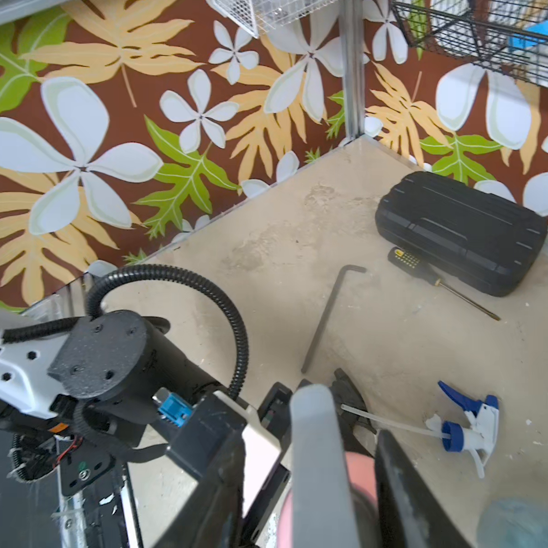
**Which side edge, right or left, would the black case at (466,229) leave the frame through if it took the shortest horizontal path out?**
right

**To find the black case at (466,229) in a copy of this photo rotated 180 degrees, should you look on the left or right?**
left

